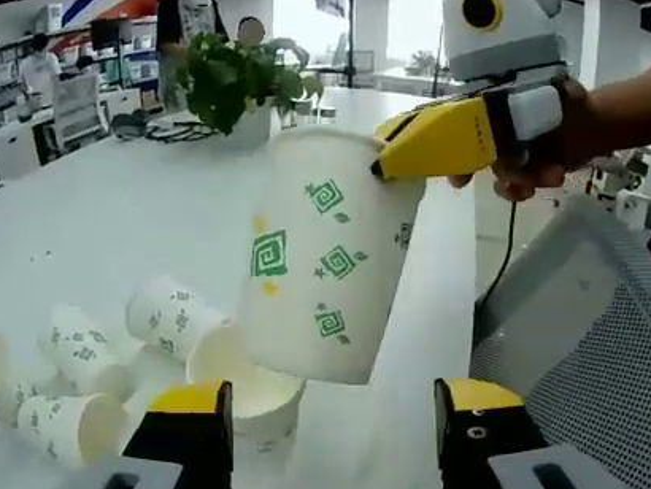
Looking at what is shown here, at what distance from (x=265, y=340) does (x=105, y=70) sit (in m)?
4.67

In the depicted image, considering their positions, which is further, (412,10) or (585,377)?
(412,10)

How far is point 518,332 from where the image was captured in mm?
308

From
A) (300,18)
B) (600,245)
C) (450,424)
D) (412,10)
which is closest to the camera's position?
(450,424)

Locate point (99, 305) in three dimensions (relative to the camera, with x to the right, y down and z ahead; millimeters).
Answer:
(-272, 78, 334)

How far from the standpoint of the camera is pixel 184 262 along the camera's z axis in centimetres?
41.6

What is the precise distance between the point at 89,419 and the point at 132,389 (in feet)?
0.29

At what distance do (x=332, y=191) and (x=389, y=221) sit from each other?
0.02 meters

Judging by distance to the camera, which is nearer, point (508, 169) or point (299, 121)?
point (508, 169)

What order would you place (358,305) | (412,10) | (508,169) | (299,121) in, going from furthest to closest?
(412,10)
(299,121)
(508,169)
(358,305)

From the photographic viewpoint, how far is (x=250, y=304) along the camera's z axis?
11.7 centimetres

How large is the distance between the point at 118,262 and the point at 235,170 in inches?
14.00

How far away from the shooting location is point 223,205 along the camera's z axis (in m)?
0.56

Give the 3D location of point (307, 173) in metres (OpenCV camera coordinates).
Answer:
(-0.006, -0.024, 0.112)

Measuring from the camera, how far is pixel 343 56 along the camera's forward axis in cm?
203.7

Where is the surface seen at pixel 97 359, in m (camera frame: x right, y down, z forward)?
(-0.183, 0.096, 0.214)

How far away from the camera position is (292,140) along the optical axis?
115mm

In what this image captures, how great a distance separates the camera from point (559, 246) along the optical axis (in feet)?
0.92

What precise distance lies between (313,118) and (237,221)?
1.455 feet

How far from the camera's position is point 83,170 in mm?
728

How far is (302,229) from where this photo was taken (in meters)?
0.11

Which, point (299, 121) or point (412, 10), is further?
point (412, 10)

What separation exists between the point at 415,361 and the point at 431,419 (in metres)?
0.07
